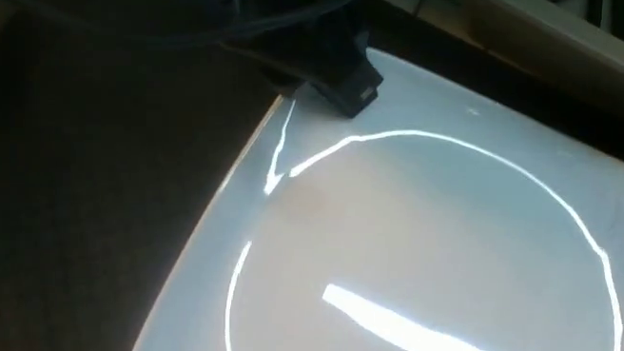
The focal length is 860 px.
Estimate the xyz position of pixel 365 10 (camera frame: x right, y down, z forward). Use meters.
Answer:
(0.031, -0.097, 0.504)

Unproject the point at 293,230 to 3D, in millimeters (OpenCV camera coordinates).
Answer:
(-9, 28, 449)

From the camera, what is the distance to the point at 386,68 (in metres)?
0.48

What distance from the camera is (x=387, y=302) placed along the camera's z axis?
0.43m

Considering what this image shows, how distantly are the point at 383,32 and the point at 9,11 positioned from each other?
0.650 feet

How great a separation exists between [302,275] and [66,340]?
0.374 feet

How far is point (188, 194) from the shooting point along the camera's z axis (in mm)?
457

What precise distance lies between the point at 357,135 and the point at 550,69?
0.11m

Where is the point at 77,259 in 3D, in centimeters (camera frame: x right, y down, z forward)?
(-11.4, 4.1, 44.3)

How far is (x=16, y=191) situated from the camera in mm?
457

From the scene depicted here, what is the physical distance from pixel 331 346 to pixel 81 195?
14.8 centimetres

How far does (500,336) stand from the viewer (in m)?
0.43

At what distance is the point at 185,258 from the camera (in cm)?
42.8

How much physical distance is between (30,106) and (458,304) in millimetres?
246

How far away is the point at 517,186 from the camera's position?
1.512 ft

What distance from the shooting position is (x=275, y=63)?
0.40 meters

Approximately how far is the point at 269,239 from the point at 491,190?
12.1 centimetres

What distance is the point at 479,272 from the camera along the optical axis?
17.42 inches
